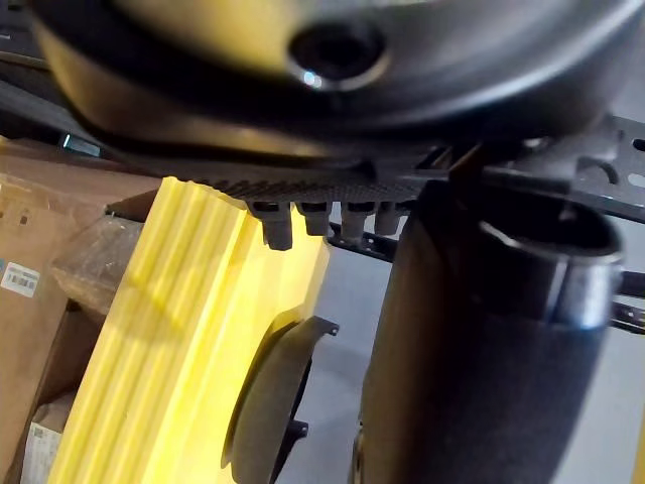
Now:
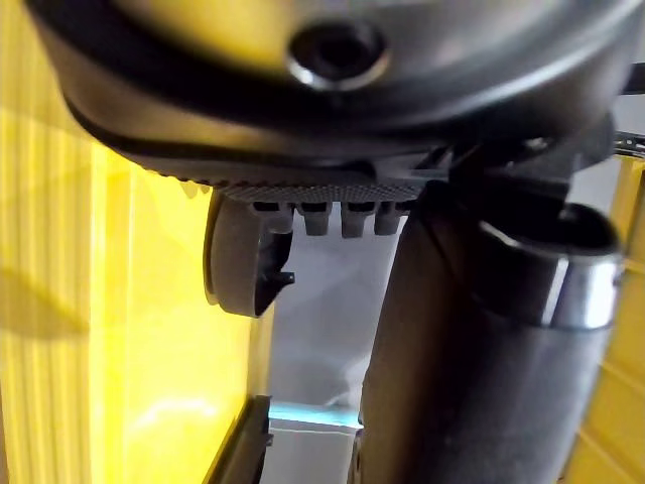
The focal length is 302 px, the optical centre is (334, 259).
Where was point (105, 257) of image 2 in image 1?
[161, 465]
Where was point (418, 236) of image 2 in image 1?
on the gripper
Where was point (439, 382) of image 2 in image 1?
on the gripper
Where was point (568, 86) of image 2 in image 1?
on the gripper
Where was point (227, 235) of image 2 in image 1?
[260, 404]
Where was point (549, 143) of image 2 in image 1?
on the gripper
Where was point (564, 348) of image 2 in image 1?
moved
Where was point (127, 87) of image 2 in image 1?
on the gripper
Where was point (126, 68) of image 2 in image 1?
on the gripper
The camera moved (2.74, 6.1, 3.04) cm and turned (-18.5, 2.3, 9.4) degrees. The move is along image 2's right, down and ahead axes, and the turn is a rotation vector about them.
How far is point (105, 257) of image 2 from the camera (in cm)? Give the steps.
Same point in image 1: (161, 465)
Lens distortion: small
Corrected for the turn = (161, 465) rotated by (18.5, -2.3, -9.4) degrees = (197, 369)
Disparity in y = 369 - 257 = 112 px
Pixels from centre = 369 - 259 = 110 px
Depth = (focal length * move down - pixels from centre * move ahead) / disparity = (302 * 6.1 - 110 * 3.04) / 112 = (1842.2 - 334.4) / 112 = 1507.8 / 112 = 13.5 cm
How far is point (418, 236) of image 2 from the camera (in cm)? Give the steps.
Same point in image 1: it moves with the camera, so can't triangulate
Estimated depth: about 5.7 cm
